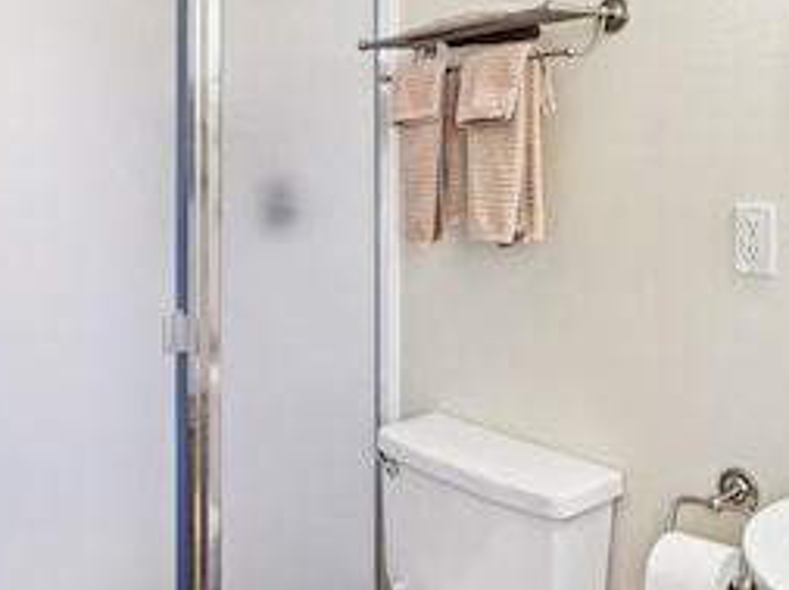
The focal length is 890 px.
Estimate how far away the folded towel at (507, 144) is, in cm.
171.0
